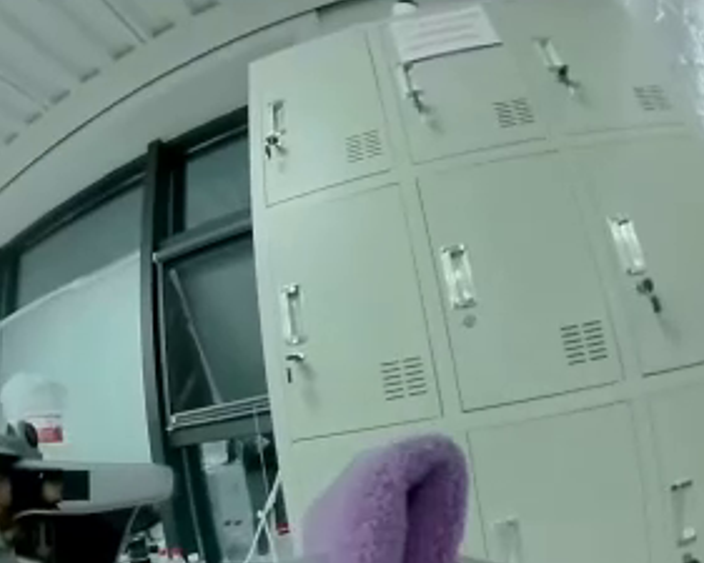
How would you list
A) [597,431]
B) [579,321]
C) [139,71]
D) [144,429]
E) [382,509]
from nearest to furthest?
[382,509] → [597,431] → [579,321] → [144,429] → [139,71]

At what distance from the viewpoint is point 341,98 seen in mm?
809

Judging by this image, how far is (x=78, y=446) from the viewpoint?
1755mm

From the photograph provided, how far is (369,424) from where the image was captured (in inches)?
22.71

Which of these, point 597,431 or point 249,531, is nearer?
point 597,431

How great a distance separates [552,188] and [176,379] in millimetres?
1621

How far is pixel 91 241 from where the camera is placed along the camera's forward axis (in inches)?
86.04

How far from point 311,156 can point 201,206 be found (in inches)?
55.89

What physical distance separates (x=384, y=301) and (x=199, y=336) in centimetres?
128.5

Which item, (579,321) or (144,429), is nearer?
(579,321)

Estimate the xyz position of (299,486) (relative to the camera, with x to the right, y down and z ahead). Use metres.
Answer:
(-0.096, 0.342, 0.576)

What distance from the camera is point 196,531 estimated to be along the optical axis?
4.697ft

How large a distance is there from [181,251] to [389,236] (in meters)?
1.375

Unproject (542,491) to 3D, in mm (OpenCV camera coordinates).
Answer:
(286, 310, 465)

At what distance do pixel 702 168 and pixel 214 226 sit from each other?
1.725 metres

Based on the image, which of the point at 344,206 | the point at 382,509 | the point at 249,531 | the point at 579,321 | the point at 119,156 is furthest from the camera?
the point at 119,156

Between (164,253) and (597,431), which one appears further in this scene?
(164,253)

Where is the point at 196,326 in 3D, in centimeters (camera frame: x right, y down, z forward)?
(-71.0, 18.8, 168.0)

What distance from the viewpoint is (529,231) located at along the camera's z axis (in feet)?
1.975

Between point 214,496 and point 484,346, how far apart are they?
1.616 metres

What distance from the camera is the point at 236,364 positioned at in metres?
1.568

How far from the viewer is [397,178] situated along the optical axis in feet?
2.313

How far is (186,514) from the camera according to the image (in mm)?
1421
